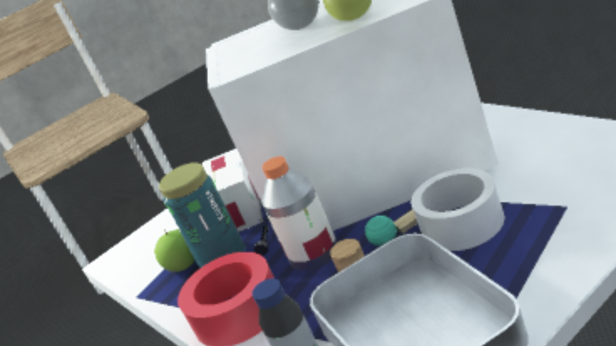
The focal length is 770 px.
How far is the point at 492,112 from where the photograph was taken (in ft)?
3.709

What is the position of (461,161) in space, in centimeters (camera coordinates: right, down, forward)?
(19.8, -1.5, 99.3)

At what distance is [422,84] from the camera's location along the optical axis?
0.938 meters

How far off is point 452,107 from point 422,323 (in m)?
0.293

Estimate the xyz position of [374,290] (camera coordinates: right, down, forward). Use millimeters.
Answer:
(75, 133, 874)

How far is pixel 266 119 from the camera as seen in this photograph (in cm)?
93.1

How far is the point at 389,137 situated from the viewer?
3.164ft

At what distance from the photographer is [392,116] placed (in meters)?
0.952

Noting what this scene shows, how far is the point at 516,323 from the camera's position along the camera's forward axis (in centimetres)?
70.7

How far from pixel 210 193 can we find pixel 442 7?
36.7 cm

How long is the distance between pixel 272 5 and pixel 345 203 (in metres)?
0.268

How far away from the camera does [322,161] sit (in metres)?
0.966

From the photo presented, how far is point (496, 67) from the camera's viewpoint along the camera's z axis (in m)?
2.873

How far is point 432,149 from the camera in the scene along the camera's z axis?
0.980 meters

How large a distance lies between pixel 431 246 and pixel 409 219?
9.7 centimetres

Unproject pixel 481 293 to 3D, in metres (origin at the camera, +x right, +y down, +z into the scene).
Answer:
(0.179, 0.125, 0.796)
